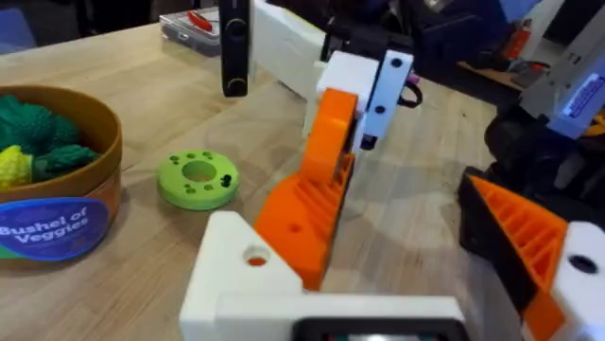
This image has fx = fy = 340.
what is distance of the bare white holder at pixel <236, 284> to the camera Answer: 0.093 meters, roughly.
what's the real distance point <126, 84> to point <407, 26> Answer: Straight line: 0.424 meters.
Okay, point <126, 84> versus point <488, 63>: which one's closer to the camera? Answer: Should be point <126, 84>.
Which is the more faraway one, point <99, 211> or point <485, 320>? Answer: It would be point <485, 320>.
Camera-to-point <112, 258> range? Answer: Its depth is about 0.302 meters.
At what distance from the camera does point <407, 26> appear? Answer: It's 0.326 meters away.
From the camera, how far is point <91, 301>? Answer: 0.269 meters or so.
